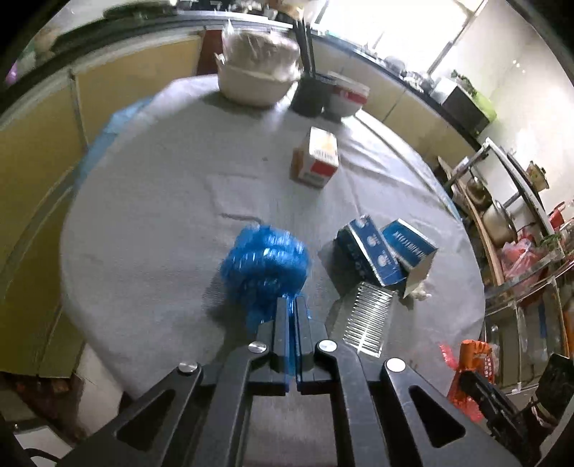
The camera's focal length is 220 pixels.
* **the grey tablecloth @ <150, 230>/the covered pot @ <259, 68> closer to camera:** The grey tablecloth
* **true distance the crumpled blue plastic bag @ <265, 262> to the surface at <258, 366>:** 3 in
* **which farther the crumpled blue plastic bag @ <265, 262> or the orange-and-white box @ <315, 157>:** The orange-and-white box
